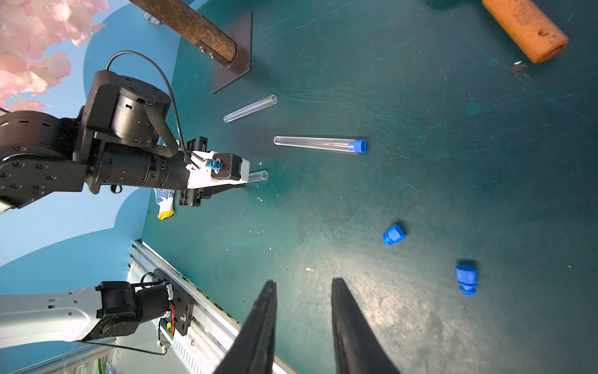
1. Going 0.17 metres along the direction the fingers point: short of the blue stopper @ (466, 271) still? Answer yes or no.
No
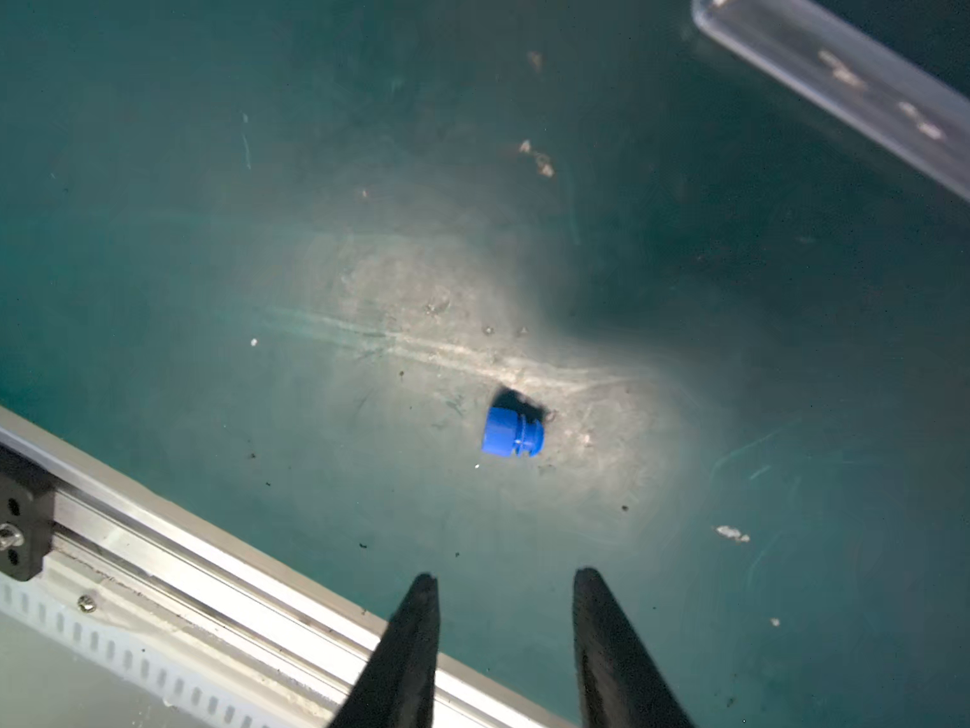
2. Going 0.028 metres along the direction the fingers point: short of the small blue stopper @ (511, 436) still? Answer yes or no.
Yes
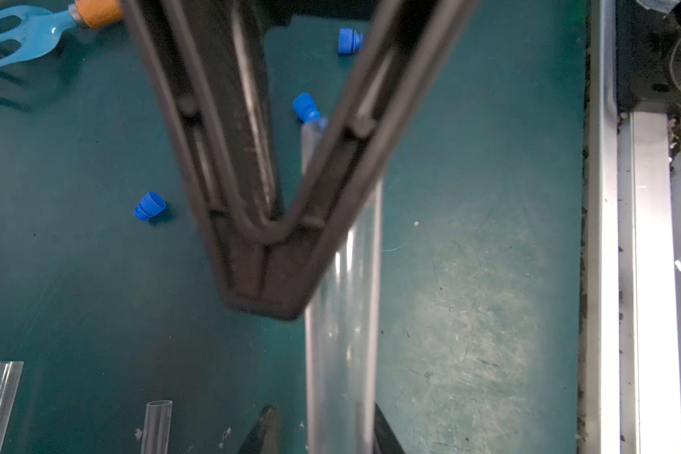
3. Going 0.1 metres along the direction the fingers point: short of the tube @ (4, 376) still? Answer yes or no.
No
